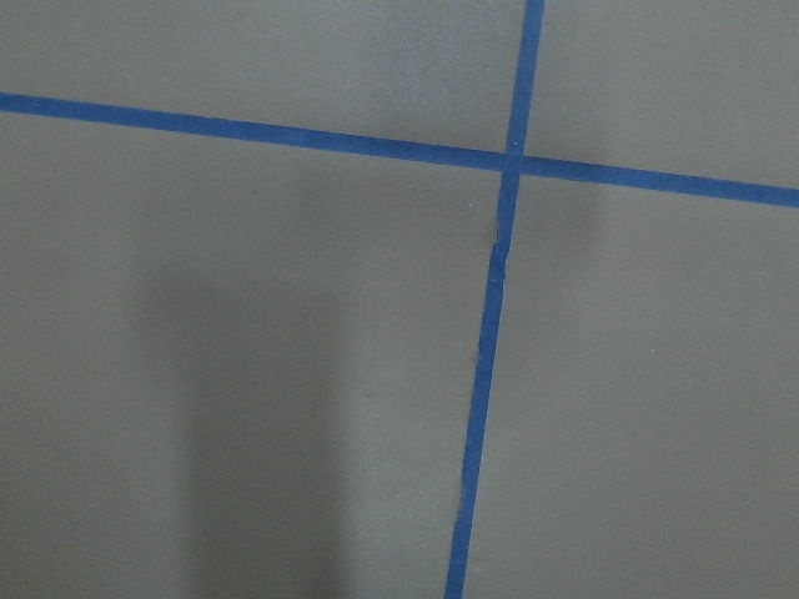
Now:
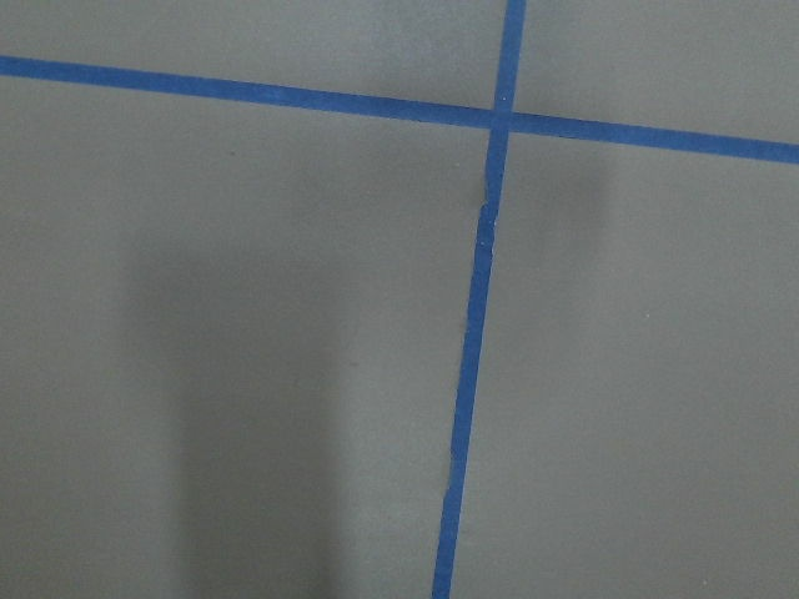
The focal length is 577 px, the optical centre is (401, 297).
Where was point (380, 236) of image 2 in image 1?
[395, 272]
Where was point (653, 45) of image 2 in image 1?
[658, 94]
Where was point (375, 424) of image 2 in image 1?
[388, 453]
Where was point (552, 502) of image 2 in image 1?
[559, 530]
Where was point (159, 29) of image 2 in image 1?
[187, 73]
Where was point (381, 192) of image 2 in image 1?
[397, 230]
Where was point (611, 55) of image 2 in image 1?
[618, 103]
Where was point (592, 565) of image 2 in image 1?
[597, 593]
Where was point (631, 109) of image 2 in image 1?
[636, 154]
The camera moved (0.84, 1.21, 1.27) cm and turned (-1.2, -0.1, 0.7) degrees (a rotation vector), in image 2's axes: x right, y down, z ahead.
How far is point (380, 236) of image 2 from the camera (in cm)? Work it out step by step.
Match in image 1: (395, 272)
Lens distortion: small
Without the rotation = (395, 272) rotated by (1.2, 0.1, -0.7) degrees = (396, 260)
Parallax in y = 260 − 236 = 24 px
Pixels from centre = 260 − 297 = -37 px
Depth = (focal length × move down − pixels from centre × move ahead) / parallax = (577 × 1.21 − (-37) × 1.27) / 24 = (698.17 − (-46.99)) / 24 = 745.16 / 24 = 31.0 cm
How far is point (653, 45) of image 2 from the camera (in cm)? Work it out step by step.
Match in image 1: (658, 94)
Lens distortion: small
Without the rotation = (658, 94) rotated by (1.2, 0.1, -0.7) degrees = (659, 77)
Parallax in y = 77 − 45 = 32 px
Pixels from centre = 77 − 297 = -220 px
Depth = (focal length × move down − pixels from centre × move ahead) / parallax = (577 × 1.21 − (-220) × 1.27) / 32 = (698.17 − (-279.4)) / 32 = 977.57 / 32 = 30.5 cm
